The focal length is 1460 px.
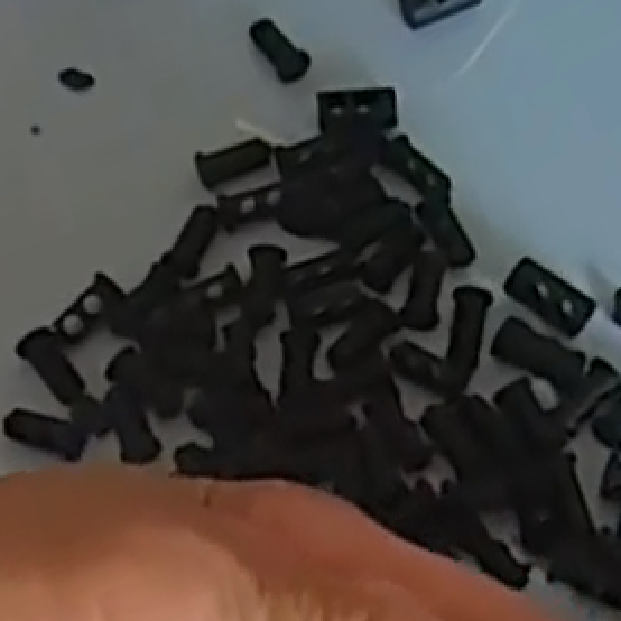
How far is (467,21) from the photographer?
0.334 metres

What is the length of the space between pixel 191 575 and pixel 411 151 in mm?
150

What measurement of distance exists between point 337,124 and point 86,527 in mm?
151

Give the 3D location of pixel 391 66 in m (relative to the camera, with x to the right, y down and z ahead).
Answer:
(0.018, -0.056, 0.329)

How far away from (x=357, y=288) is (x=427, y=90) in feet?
0.172

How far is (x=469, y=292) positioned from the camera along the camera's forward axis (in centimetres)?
30.0

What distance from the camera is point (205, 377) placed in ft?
0.977

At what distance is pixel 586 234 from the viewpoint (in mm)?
308

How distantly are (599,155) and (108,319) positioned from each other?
0.369ft

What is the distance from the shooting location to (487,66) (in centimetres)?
33.0

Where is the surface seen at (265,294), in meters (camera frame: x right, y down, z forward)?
(-0.009, -0.003, 0.305)

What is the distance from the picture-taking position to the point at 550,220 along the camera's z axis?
0.311 m

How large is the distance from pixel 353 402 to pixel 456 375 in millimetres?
21

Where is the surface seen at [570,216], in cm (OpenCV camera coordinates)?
(5.6, -2.0, 31.0)

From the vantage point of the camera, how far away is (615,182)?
1.034 ft

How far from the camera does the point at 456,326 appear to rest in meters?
0.298

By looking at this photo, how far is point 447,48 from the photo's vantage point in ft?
1.088
